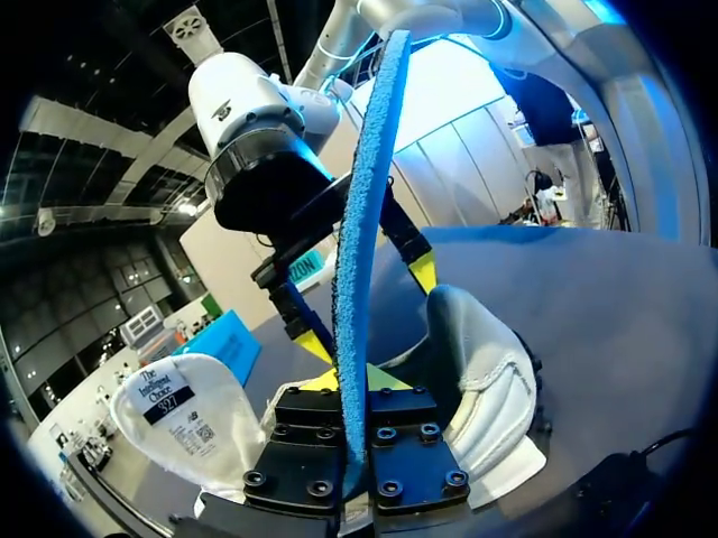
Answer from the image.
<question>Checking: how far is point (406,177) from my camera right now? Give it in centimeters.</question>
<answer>198.8 cm.</answer>
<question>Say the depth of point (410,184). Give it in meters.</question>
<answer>2.000 m.</answer>
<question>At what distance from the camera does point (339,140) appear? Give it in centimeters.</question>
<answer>185.6 cm.</answer>
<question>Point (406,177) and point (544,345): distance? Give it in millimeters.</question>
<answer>2081 mm.</answer>
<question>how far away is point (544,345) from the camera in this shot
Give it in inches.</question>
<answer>6.0 in.</answer>
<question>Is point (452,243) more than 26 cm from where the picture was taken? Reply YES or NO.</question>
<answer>YES.</answer>
